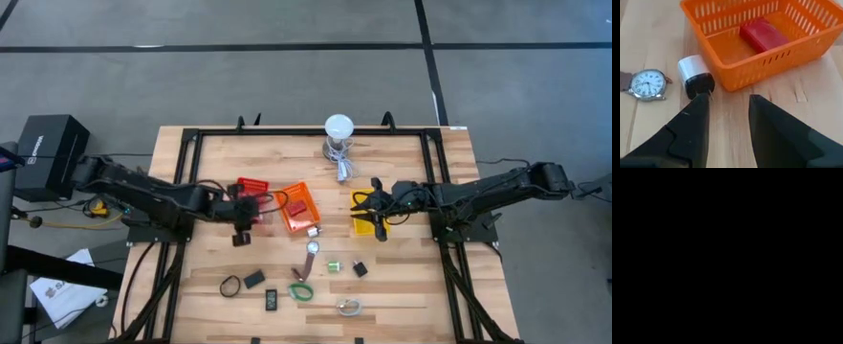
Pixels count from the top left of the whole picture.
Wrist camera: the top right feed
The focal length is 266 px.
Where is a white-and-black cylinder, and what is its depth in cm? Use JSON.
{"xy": [694, 76], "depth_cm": 26.0}
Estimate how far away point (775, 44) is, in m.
0.300
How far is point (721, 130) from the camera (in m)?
0.253
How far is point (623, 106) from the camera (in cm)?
27.5
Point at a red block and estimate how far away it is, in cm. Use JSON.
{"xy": [765, 37], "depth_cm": 30.9}
